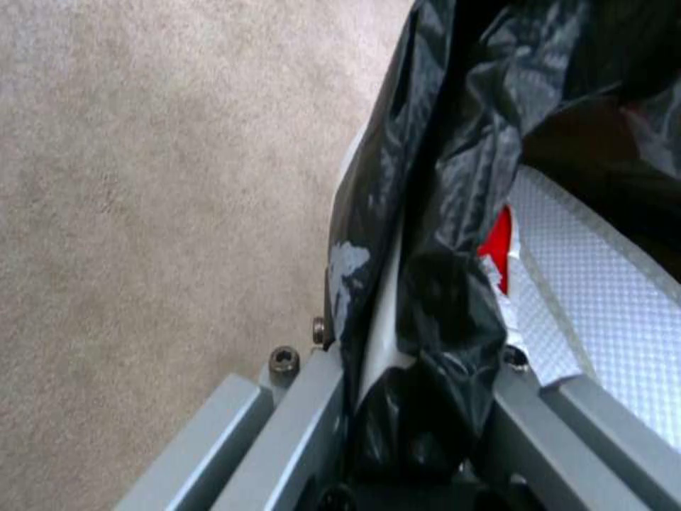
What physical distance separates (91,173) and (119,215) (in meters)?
0.04

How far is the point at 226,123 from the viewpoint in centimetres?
49.3

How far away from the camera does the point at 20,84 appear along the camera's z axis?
0.36 metres

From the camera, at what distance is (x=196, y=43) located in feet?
1.67

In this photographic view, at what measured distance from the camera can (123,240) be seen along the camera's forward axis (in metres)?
0.36

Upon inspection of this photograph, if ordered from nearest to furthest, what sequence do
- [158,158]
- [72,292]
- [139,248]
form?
[72,292], [139,248], [158,158]

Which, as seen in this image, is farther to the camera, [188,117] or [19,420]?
[188,117]

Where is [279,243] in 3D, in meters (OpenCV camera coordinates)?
(-0.083, -0.009, 0.477)

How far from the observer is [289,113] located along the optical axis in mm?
573

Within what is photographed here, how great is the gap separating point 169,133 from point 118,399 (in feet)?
0.81

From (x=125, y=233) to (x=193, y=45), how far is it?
0.25m

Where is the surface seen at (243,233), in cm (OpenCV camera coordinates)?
(-12.6, -1.9, 45.1)

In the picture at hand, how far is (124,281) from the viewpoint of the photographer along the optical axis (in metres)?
0.35

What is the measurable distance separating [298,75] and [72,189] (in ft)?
1.26

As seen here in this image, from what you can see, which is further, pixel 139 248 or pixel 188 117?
pixel 188 117

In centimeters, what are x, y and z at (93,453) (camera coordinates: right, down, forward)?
(-21.3, 13.0, 29.5)

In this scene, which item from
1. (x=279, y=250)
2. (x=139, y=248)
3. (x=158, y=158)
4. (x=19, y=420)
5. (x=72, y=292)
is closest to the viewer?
(x=19, y=420)

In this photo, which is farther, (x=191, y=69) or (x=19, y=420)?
(x=191, y=69)

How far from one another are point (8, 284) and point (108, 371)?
0.10 metres

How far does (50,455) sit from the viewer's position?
0.919 ft

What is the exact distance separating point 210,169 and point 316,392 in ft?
1.37

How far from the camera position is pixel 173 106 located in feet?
1.48

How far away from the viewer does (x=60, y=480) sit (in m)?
0.28
